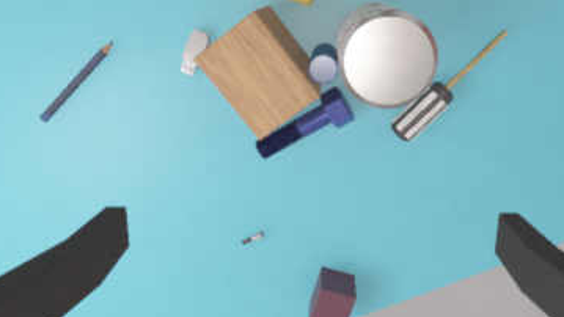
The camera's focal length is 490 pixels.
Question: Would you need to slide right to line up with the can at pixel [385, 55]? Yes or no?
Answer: Yes.

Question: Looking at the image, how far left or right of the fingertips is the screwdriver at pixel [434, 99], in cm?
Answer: 10.3 centimetres to the right, roughly.

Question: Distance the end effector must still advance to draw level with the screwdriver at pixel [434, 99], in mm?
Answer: Close to 295 millimetres.

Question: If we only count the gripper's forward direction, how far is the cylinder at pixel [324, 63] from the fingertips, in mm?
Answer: 247 millimetres.

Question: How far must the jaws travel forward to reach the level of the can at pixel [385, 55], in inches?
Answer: 7.8 inches from the fingertips.

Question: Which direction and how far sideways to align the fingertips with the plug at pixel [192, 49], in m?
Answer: Should be 0.110 metres to the left.

